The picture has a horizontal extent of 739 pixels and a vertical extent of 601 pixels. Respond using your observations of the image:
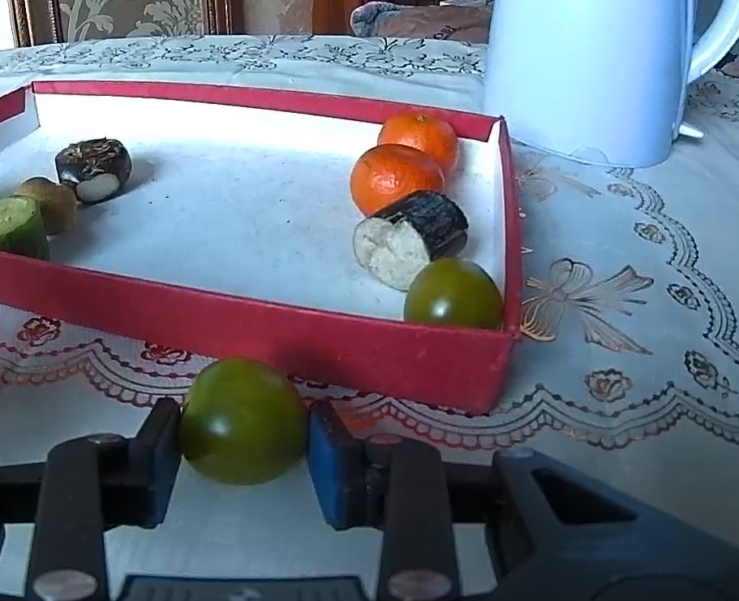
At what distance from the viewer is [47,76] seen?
0.478 m

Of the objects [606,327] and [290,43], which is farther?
[290,43]

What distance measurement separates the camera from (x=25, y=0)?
0.765m

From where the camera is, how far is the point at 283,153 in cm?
33.7

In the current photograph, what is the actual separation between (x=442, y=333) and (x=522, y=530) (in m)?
0.101

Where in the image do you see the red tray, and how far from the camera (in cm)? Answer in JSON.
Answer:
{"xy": [261, 320], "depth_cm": 17.9}

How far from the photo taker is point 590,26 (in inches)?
13.34

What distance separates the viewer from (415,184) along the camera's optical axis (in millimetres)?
261

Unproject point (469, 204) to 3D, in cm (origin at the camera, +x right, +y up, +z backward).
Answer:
(5.1, 4.7, -30.1)

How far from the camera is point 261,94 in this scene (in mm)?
337

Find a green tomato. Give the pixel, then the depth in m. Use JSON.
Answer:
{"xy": [242, 431], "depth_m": 0.127}

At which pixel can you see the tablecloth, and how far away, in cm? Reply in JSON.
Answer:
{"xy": [667, 482], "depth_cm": 17.0}

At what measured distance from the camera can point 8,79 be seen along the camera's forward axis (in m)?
0.479

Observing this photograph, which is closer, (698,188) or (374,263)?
(374,263)

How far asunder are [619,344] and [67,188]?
9.82 inches

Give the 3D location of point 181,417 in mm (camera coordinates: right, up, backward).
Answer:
(-42, -27, -130)

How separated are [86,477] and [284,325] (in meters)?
0.105

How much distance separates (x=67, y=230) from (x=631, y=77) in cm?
34.8

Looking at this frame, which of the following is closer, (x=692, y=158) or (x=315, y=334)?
(x=315, y=334)

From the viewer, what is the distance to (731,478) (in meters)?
0.171
